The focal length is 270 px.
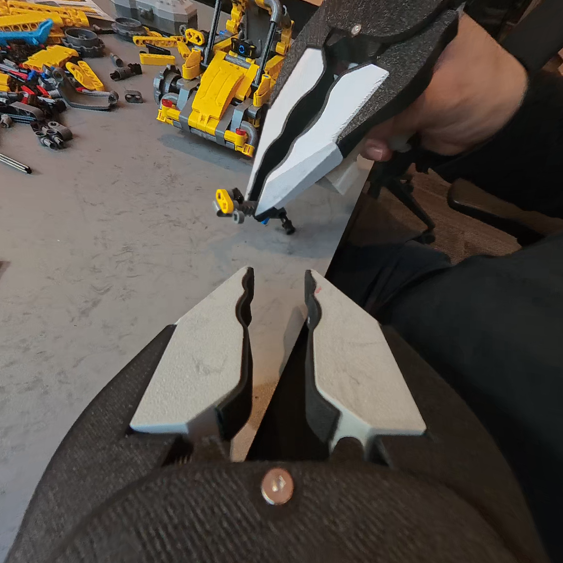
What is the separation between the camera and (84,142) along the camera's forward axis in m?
0.226

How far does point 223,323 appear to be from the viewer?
0.094 m

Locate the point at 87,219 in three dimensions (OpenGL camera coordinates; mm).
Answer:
(-128, 40, -181)

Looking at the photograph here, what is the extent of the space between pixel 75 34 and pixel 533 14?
127.3 centimetres

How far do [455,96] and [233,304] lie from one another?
193mm

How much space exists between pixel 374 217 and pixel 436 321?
0.217 metres

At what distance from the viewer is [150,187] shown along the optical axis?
0.689 feet

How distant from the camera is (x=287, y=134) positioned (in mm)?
176

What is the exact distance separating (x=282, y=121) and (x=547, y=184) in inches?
9.37

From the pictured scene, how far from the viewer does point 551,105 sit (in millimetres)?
202

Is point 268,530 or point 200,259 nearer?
point 268,530

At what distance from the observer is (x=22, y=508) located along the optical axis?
94 mm

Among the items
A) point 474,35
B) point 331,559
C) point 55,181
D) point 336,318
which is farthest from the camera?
point 55,181

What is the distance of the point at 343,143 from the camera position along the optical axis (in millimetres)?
151

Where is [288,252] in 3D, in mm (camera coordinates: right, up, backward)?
(5, 20, -199)

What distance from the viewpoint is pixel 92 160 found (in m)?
0.216

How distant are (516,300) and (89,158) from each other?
30.9 centimetres

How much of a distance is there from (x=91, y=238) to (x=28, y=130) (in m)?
0.132

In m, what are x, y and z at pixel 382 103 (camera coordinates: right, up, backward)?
(0.050, 0.088, -0.140)

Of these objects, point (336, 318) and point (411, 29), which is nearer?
point (336, 318)

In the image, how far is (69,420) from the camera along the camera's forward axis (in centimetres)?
11.3

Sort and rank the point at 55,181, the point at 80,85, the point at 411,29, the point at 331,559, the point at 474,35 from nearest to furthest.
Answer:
the point at 331,559, the point at 411,29, the point at 474,35, the point at 55,181, the point at 80,85

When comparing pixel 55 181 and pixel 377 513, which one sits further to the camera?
pixel 55 181
